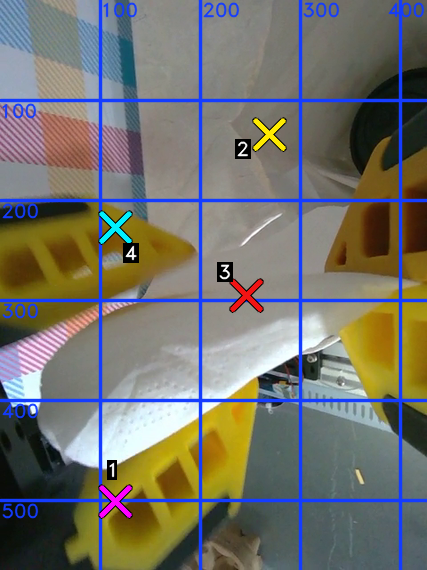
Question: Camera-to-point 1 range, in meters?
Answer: 0.079

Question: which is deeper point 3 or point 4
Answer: point 4

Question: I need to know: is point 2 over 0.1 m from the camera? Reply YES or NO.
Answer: YES

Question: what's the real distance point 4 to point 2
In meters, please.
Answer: 0.188

